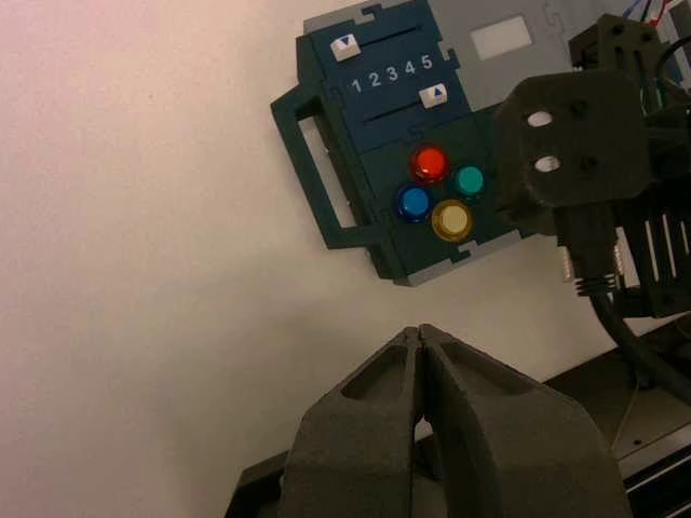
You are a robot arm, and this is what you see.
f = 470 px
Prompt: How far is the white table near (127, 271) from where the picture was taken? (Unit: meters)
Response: 0.421 m.

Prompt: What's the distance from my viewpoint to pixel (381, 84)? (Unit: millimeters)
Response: 358 mm.

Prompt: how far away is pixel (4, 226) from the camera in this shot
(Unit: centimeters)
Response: 41.3 cm.

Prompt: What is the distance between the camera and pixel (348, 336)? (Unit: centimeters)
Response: 43.7 cm.

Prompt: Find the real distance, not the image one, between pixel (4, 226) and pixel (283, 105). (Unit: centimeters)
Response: 25.8 cm.

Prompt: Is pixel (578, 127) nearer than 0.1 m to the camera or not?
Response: No.

